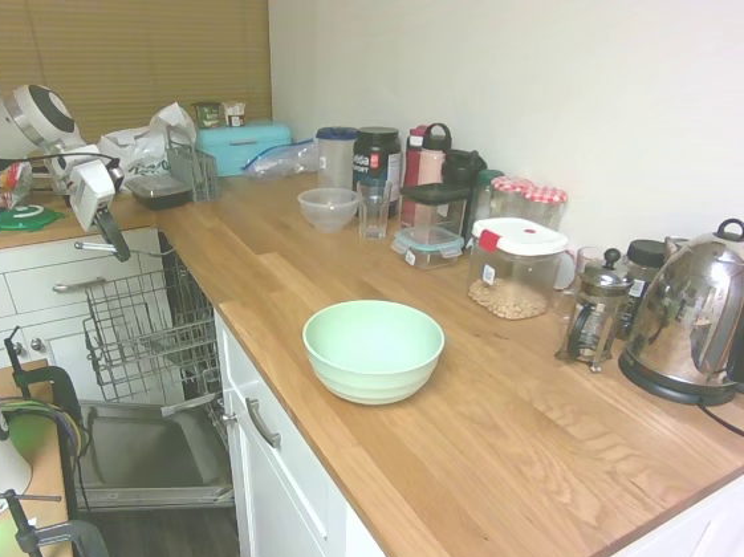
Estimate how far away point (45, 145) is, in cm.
92.2
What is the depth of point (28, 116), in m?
0.87
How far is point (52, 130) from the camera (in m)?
0.90
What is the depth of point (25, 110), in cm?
87.0
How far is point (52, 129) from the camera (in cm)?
89.8
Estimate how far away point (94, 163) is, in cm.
93.8
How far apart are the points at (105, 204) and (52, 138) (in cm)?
14.3
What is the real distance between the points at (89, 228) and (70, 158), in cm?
17.7
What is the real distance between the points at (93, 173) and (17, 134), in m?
0.13
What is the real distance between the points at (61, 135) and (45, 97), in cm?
6.6
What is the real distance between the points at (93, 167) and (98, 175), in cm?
1.8
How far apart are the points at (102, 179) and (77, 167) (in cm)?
4.6
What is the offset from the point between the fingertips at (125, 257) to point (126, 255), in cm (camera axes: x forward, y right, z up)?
-0.7, 0.5, 0.4
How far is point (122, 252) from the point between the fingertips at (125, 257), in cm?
1.4
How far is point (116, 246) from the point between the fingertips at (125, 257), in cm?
3.0
